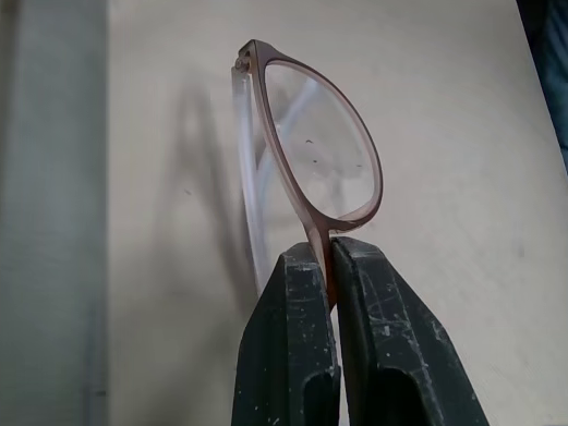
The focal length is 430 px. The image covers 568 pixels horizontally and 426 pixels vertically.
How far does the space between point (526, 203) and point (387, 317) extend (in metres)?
0.13

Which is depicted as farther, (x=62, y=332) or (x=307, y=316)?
(x=62, y=332)

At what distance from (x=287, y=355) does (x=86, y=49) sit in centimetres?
11.1

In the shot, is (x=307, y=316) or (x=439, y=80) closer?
(x=307, y=316)

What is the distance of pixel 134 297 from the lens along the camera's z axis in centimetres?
11.7

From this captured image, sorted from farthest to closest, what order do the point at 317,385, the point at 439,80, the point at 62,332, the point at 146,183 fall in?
the point at 439,80, the point at 146,183, the point at 62,332, the point at 317,385

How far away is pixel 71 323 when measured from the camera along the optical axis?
0.326 feet

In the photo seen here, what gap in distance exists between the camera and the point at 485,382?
0.14 m

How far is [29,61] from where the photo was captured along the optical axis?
0.384 ft

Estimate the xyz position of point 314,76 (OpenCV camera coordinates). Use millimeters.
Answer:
(10, -46, 145)

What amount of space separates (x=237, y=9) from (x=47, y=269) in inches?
4.68

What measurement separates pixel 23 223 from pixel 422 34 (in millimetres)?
175

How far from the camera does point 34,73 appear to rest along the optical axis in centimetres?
11.7

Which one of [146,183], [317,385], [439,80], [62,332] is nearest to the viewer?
[317,385]

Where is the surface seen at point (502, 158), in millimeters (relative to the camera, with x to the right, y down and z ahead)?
(91, -23, 178)

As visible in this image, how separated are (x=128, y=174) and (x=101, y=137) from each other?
13 millimetres

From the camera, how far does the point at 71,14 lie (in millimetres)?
126

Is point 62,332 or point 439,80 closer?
point 62,332

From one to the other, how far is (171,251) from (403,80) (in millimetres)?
119

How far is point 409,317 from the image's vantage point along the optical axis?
70 millimetres

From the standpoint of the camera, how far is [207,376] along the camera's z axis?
11.6cm

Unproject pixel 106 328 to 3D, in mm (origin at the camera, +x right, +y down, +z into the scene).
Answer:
(-45, 29, 108)

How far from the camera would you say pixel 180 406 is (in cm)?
11.1
